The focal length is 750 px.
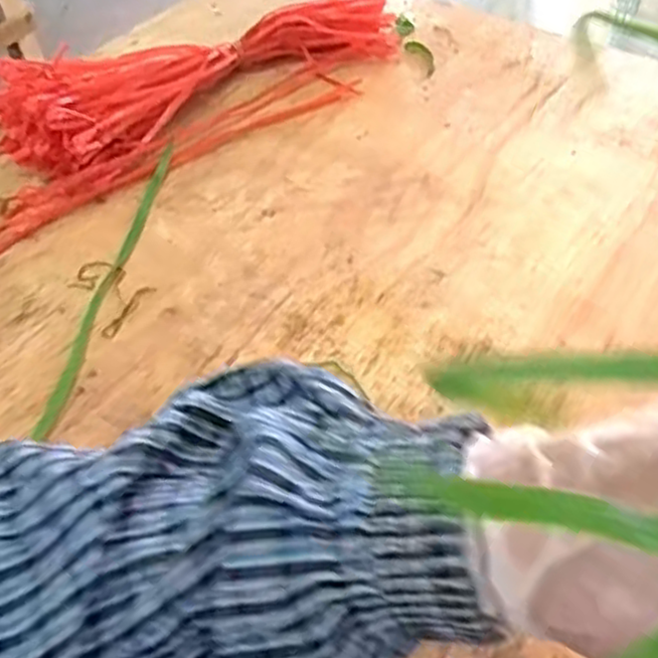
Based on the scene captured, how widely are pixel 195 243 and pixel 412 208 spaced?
0.150m

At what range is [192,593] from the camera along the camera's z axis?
0.181m

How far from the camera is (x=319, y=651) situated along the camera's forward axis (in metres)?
0.168

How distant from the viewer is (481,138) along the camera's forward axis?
56.1cm

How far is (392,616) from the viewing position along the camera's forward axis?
0.565 feet

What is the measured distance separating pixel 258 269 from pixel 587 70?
0.333 m

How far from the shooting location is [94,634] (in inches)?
7.49

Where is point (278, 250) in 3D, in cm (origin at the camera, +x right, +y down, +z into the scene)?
(-3.4, -5.2, 49.2)

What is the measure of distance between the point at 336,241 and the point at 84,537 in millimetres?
332

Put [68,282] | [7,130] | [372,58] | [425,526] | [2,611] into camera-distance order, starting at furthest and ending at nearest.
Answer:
[372,58] → [7,130] → [68,282] → [2,611] → [425,526]

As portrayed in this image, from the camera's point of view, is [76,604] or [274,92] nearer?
[76,604]

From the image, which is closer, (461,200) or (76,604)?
(76,604)

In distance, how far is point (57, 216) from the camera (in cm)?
53.3

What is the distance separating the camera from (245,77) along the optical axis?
61.4 centimetres

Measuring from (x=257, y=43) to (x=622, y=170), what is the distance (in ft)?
1.032

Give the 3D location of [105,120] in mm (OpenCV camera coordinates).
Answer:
(-164, -153, 538)

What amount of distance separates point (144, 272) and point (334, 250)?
12.6 cm

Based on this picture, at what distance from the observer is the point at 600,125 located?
0.557 meters

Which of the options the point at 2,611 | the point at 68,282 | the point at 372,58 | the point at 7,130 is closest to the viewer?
the point at 2,611

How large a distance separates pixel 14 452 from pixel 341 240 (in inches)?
12.28

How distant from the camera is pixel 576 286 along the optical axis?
18.05 inches

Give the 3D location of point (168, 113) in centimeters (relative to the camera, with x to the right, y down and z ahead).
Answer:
(-12.5, -16.8, 57.5)

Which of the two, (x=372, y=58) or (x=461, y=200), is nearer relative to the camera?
(x=461, y=200)
